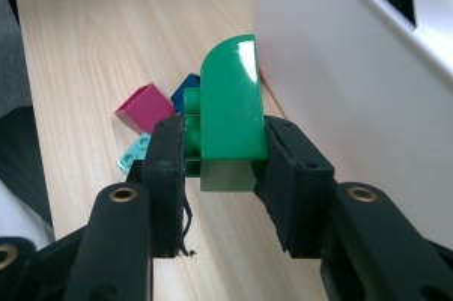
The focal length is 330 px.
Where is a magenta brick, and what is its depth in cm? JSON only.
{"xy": [146, 109], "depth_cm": 24.8}
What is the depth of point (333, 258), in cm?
6.9
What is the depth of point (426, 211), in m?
0.133
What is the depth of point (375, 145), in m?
0.150
